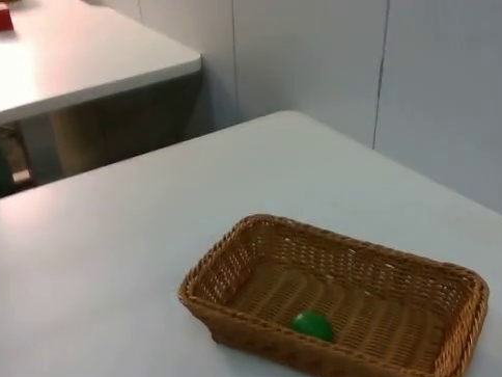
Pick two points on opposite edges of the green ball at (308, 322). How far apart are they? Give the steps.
Actual size ≈ 4.1 cm
Edges: (294, 318), (332, 330)
Size in the image = √((332 - 294)² + (330 - 318)²) = 40 px
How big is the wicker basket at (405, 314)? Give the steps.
Actual size ≈ 29.4 cm
Edges: (195, 267), (474, 348)
Size in the image = √((474 - 195)² + (348 - 267)²) = 291 px
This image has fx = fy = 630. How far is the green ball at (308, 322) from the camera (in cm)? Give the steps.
Depth = focal length · actual size / size in the image = 630 · 4.1 / 40 = 64.6 cm
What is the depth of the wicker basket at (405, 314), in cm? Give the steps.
Depth = focal length · actual size / size in the image = 630 · 29.4 / 291 = 63.6 cm
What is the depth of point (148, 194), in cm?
92.7
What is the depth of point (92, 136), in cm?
153.5
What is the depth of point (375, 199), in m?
0.921
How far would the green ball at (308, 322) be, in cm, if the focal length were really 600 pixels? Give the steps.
Depth = focal length · actual size / size in the image = 600 · 4.1 / 40 = 61.5 cm
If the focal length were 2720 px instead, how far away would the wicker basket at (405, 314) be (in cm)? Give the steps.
Depth = focal length · actual size / size in the image = 2720 · 29.4 / 291 = 274.8 cm
